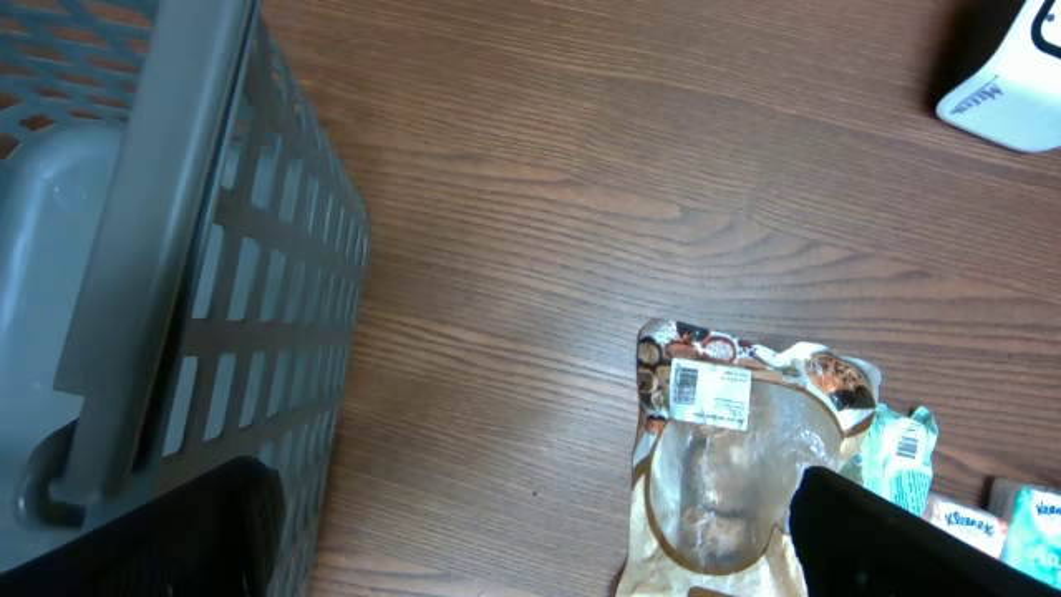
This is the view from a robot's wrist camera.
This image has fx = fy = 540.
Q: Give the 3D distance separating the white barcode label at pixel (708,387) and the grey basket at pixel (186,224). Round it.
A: I get 12 inches.
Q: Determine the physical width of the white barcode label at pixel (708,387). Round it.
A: Approximately 2 inches.
